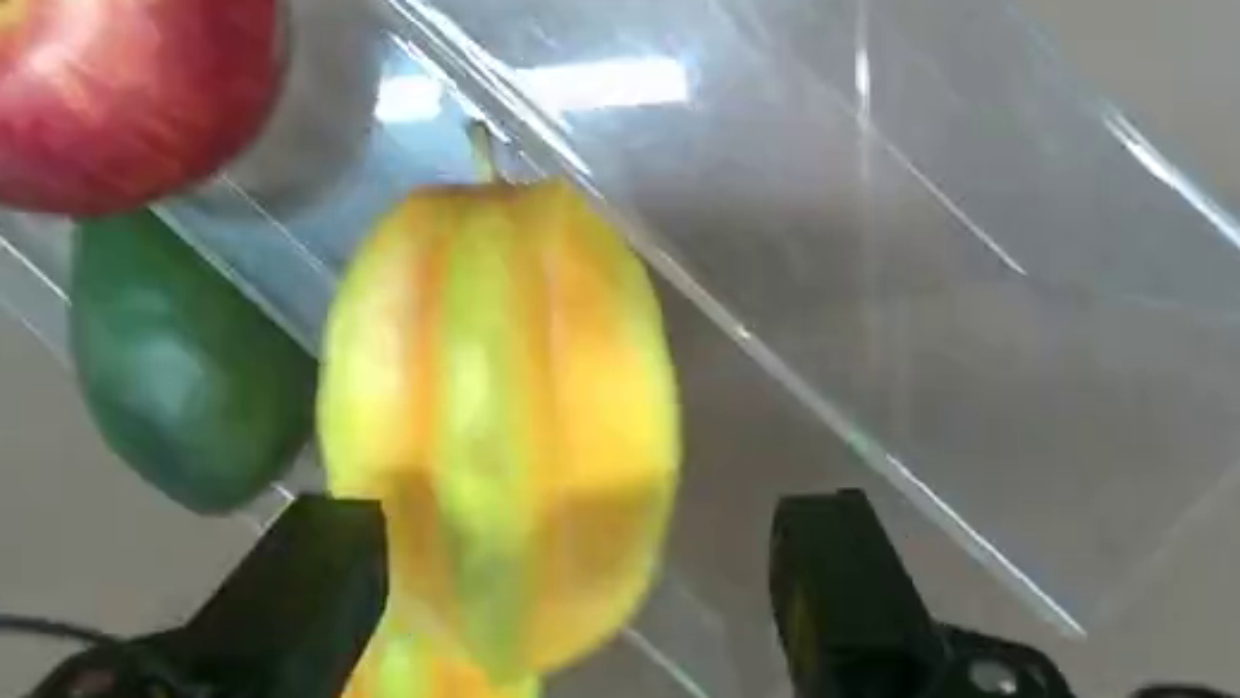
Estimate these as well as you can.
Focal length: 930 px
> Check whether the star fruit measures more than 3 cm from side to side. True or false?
true
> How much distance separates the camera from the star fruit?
about 16.8 cm
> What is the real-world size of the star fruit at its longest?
about 10.0 cm
